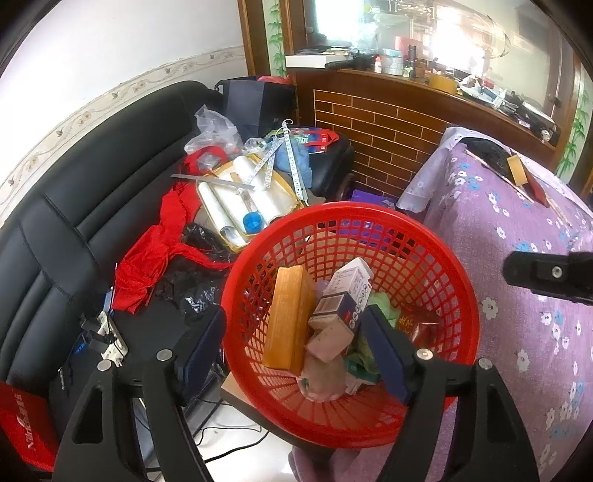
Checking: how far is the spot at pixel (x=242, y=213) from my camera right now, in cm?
I'd estimate 64.1 centimeters.
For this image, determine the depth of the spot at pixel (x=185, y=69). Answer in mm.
804 millimeters, roughly.
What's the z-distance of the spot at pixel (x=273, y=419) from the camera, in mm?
Maybe 107 millimeters.
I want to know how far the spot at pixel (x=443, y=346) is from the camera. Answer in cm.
Maybe 15.7 centimeters.
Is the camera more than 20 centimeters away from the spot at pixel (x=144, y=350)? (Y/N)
Y
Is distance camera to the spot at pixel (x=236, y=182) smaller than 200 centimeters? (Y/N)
Y
